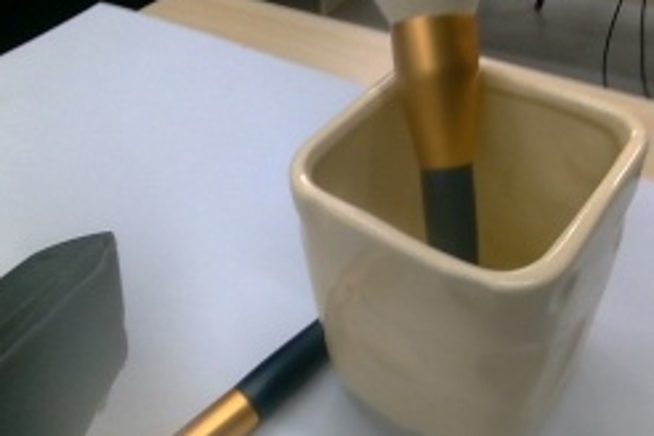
To drag the cream square cup at [453, 333] across to the copper ferrule at [434, 38], does it go up or down in the image? up
Does the copper ferrule at [434, 38] have a width smaller than 0.37 inches? no
